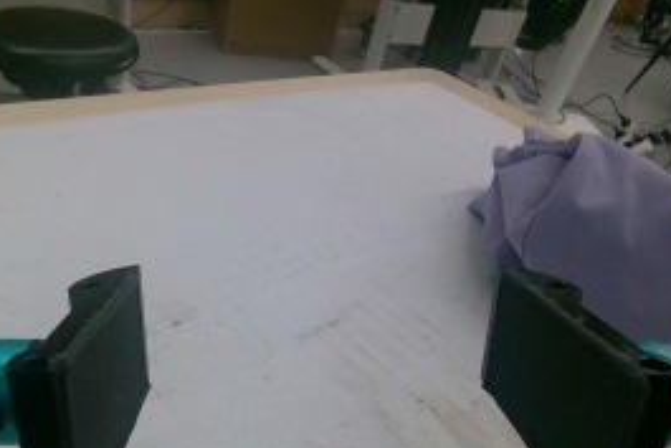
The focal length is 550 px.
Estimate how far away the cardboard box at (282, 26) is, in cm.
248.4
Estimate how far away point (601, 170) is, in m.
0.274
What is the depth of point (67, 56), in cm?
99.7
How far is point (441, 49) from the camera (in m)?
1.312
